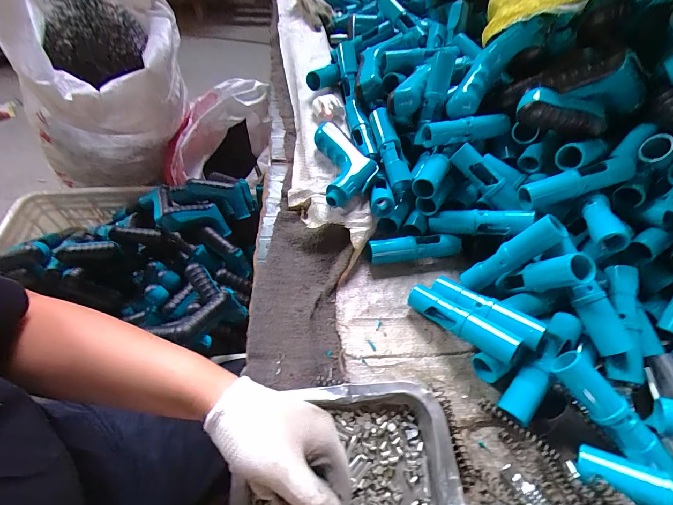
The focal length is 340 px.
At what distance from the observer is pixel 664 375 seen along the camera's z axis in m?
0.34

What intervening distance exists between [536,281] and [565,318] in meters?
0.05

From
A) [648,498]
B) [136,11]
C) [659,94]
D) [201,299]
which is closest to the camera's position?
[648,498]

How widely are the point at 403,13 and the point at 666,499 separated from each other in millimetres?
711

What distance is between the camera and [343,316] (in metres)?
0.39

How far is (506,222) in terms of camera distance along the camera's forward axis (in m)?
0.40

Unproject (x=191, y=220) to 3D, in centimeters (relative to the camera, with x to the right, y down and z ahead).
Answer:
(-29.2, -6.4, 68.2)

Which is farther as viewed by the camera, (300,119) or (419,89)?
(300,119)

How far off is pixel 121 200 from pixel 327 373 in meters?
0.77

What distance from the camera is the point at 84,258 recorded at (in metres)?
0.68

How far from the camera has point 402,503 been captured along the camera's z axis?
28.9cm

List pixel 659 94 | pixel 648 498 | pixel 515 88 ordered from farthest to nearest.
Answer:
1. pixel 515 88
2. pixel 659 94
3. pixel 648 498

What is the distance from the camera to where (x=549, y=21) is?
1.365 ft

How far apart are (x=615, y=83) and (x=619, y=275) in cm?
22.6

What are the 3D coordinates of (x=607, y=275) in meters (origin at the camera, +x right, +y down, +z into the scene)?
(0.300, 0.026, 0.377)

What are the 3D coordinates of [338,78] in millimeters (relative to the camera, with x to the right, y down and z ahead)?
(4, -289, 566)

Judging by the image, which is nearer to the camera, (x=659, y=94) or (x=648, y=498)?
(x=648, y=498)

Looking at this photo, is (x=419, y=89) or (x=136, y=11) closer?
(x=419, y=89)

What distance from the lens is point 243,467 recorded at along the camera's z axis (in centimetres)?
23.2

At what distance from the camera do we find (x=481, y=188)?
1.396ft

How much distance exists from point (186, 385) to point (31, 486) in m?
0.10

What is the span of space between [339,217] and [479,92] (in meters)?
0.25

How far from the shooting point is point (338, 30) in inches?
27.55
